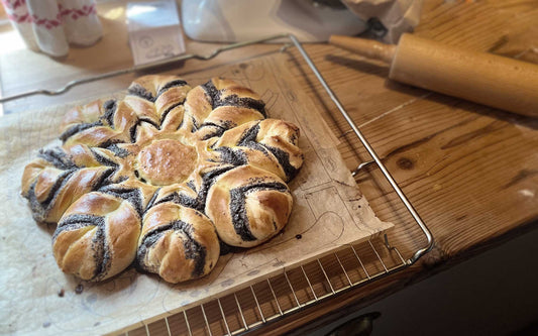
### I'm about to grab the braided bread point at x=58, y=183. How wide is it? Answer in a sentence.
It measures about 2.6 inches.

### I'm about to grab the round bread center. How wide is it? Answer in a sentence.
It measures about 2.5 inches.

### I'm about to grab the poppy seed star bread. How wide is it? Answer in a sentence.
It measures about 11.4 inches.

